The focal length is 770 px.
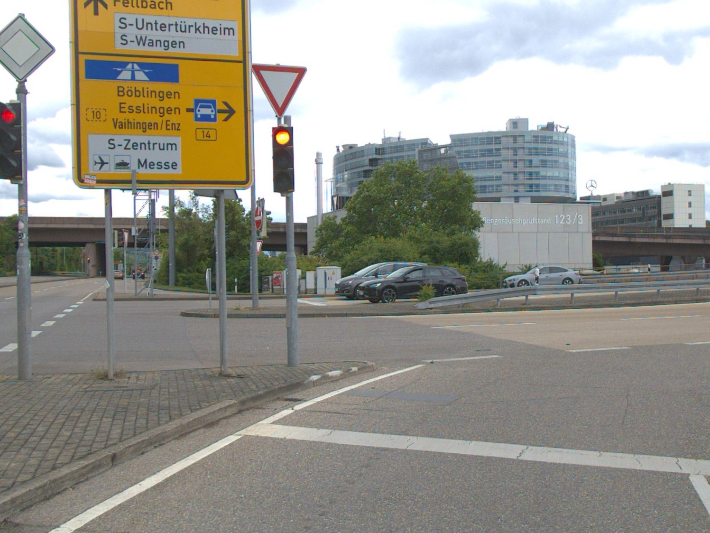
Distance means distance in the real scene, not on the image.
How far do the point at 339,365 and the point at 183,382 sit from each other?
2.56 metres

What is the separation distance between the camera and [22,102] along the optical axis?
972 cm

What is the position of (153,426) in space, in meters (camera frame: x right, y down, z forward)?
(-1.74, 1.32, 6.66)

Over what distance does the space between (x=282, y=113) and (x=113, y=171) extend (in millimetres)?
2686

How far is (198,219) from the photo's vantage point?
64.7 metres

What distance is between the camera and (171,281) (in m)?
64.0

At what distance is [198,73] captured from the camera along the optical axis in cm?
1015

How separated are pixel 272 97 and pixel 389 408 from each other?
5162mm

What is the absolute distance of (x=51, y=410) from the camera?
7.50 m

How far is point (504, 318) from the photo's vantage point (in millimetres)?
22266

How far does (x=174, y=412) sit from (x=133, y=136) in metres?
4.10

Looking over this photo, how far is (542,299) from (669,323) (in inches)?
409

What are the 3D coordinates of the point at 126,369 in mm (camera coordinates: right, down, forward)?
(-3508, 1507, 11927)

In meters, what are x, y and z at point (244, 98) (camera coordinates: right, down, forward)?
(-1.49, -2.14, 10.34)

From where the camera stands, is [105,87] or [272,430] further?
[105,87]

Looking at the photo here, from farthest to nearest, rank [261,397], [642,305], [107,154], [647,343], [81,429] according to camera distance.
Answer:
[642,305]
[647,343]
[107,154]
[261,397]
[81,429]

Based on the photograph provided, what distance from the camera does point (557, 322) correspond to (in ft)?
66.2

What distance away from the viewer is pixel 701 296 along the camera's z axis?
94.9ft

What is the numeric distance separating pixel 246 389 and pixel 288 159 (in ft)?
11.9

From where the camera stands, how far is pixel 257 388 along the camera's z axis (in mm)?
8874

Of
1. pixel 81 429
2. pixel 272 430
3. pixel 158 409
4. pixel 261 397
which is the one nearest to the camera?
pixel 81 429

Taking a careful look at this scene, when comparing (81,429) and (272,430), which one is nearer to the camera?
(81,429)

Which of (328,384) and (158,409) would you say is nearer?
(158,409)
